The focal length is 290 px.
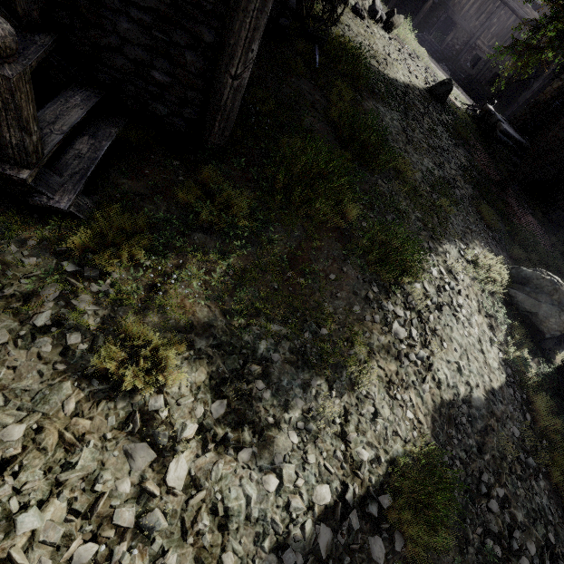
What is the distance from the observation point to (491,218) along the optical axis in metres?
9.44

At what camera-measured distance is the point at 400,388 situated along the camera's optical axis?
14.8 feet

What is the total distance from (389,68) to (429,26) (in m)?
18.5

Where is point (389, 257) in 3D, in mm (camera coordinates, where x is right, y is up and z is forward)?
(1979, 444, 5322)

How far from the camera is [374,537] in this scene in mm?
3375

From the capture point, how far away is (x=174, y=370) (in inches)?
127

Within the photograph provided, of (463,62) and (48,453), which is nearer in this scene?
(48,453)

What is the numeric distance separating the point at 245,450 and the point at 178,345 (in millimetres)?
1414

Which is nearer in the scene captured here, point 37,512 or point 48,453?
point 37,512

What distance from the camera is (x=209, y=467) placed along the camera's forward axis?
3002mm

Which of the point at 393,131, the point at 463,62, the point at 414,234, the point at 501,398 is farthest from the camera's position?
the point at 463,62

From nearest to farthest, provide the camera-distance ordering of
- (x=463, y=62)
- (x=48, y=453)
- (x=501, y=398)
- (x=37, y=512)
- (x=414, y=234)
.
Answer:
1. (x=37, y=512)
2. (x=48, y=453)
3. (x=501, y=398)
4. (x=414, y=234)
5. (x=463, y=62)

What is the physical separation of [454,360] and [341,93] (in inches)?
294

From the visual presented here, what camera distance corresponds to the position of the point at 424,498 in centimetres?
385

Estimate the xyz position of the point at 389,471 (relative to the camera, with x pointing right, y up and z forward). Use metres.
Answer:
(1.43, -2.52, 3.85)

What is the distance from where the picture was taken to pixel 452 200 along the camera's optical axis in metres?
8.87

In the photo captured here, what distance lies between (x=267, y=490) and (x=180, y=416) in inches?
48.1

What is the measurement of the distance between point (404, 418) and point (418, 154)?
27.8ft

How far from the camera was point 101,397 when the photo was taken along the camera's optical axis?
2896 millimetres

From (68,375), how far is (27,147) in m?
2.34

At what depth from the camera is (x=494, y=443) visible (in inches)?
191

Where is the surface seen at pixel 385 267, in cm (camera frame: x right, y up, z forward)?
(200, 29, 556)
